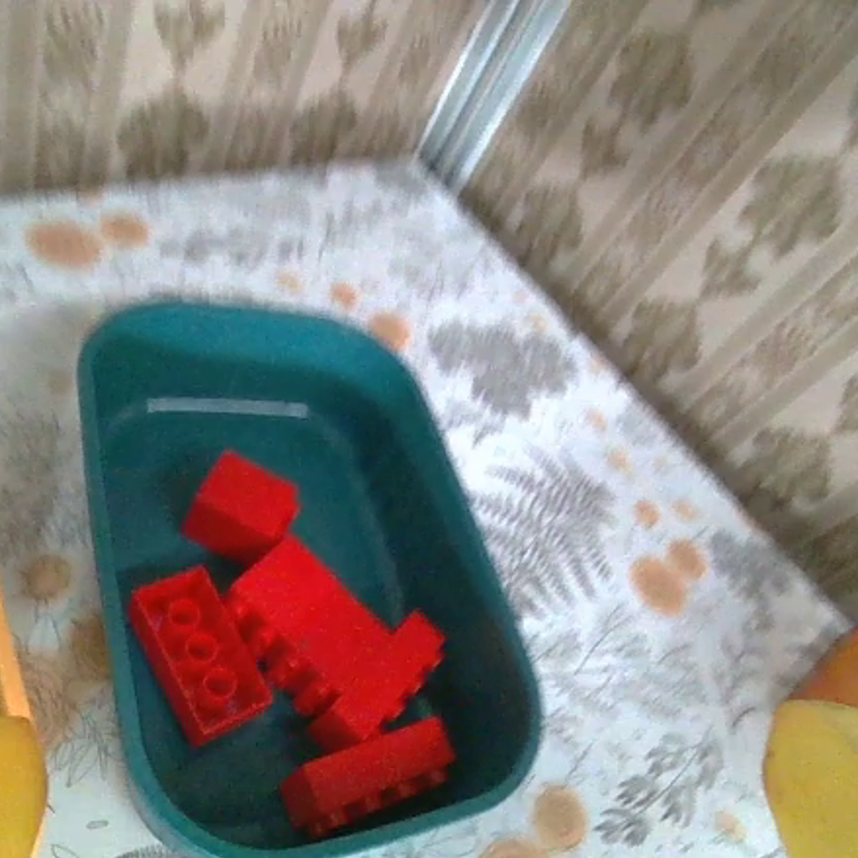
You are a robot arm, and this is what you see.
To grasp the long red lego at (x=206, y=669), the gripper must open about 34mm.
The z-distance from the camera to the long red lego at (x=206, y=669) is 301mm.
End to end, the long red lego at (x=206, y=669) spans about 67mm.
